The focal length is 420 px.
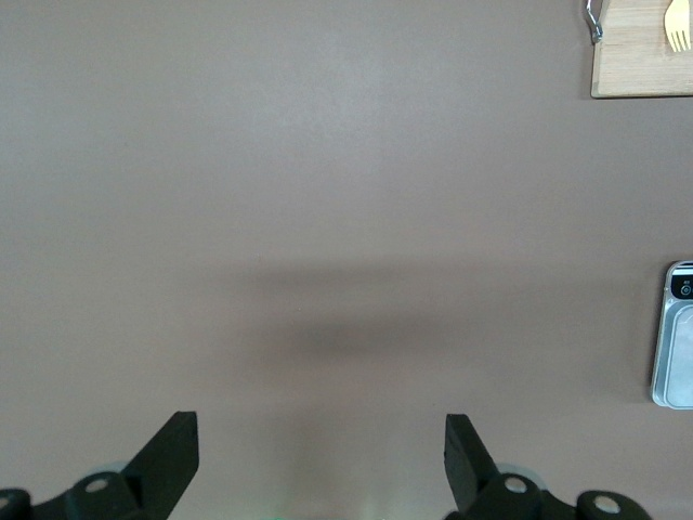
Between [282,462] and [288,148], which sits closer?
[288,148]

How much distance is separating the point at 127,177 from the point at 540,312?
562mm

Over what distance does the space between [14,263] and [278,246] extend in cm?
35.2

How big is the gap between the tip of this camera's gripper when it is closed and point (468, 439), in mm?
59

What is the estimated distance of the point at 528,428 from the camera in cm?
59.4

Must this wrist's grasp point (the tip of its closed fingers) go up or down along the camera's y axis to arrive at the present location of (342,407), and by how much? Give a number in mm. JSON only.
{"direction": "down", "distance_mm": 139}

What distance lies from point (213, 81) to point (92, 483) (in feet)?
1.61

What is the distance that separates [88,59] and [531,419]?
739 millimetres

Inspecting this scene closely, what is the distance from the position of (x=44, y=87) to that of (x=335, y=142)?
0.35 metres

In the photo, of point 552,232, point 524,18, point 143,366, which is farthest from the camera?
point 143,366

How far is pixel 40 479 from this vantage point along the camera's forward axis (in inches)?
24.45

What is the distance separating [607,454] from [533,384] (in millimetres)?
163

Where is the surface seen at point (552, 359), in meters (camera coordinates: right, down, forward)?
(0.277, 0.129, 0.570)

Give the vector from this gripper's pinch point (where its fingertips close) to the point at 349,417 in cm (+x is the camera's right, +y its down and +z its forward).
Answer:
(0.9, 15.4, 42.9)

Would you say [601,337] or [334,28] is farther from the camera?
[601,337]

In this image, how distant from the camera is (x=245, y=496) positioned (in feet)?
2.05

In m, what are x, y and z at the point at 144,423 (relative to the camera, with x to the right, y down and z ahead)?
(-0.295, 0.228, 0.599)

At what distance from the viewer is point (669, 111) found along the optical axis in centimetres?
49.9

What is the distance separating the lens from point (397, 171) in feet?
1.70

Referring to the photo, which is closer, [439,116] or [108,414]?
[439,116]

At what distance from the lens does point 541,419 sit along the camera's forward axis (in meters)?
0.59

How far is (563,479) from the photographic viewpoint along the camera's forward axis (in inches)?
24.07

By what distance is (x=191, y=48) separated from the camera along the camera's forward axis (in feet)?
1.60

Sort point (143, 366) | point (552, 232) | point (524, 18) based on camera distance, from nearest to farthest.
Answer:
point (524, 18)
point (552, 232)
point (143, 366)

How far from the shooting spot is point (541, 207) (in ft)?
1.72

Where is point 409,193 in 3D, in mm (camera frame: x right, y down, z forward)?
(75, -89, 524)

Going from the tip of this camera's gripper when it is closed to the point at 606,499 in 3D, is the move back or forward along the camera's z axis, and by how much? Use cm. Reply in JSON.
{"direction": "back", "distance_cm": 6.8}
